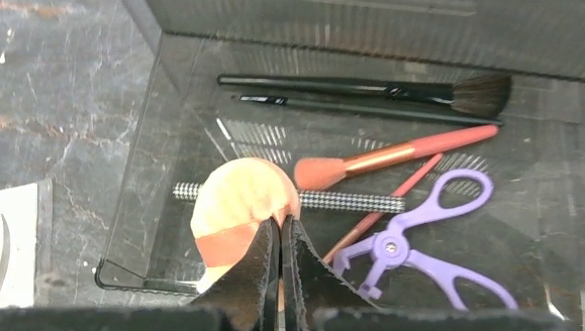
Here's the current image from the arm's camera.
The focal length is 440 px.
> What is the distance between the camera and point (492,118)? Round it. Reply in plain English.
26 cm, roughly.
> What is the distance between the camera and point (480,35)? Round it. Reply in plain English.
19 cm, roughly.
> What is the distance between the camera and point (360,134)? Round it. Reply in plain English.
27 cm, roughly.
> What is the distance between the camera and point (563,113)? Round it. Reply in plain English.
26 cm, roughly.
> What is the distance between the camera and point (83,132)? Round it. Reply in plain English.
29 cm, roughly.
> What is the distance between the camera and point (419,256)? Round it. Reply in plain English.
22 cm, roughly.
> Compute the depth of point (85,207) in camera coordinates. Round it. Reply in plain English.
Roughly 27 cm.
